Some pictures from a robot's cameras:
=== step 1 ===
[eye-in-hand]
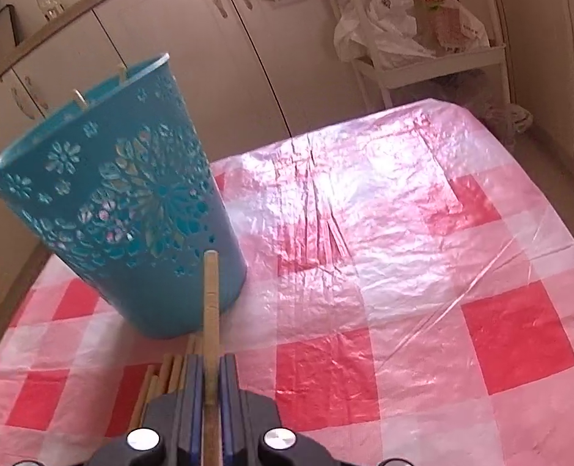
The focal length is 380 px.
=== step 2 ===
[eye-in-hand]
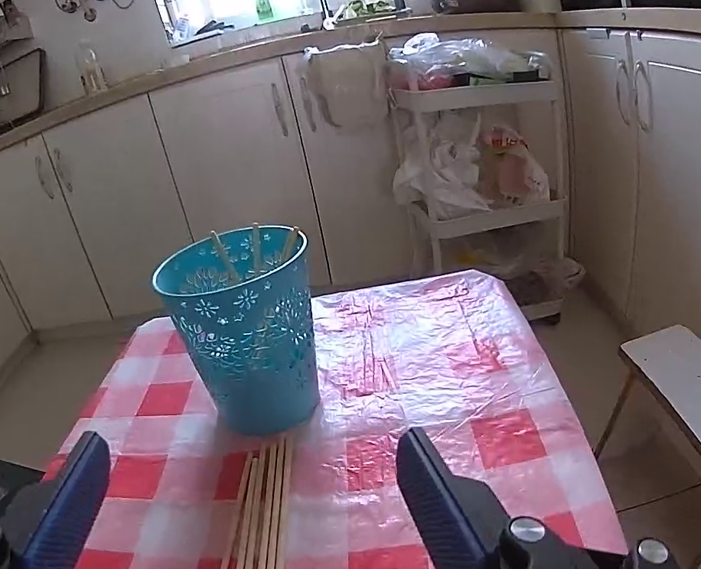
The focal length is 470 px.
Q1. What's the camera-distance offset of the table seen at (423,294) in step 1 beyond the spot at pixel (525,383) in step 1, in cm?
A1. 6.5 centimetres.

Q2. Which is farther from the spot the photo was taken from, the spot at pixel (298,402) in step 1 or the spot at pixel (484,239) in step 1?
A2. The spot at pixel (484,239) in step 1.

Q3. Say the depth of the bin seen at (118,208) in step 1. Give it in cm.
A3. 17.7 centimetres.

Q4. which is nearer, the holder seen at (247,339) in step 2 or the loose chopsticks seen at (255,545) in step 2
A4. The loose chopsticks.

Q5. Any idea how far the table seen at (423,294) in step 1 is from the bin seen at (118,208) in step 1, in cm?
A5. 17.8 centimetres.

